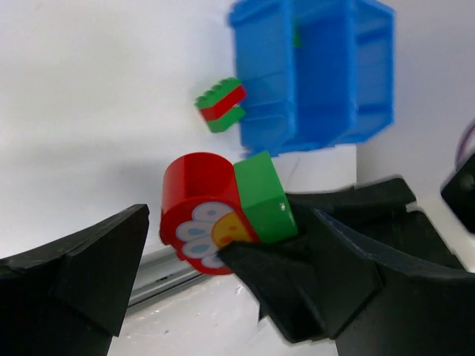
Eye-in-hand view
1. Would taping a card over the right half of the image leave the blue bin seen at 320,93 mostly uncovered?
no
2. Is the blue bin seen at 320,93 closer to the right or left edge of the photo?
right
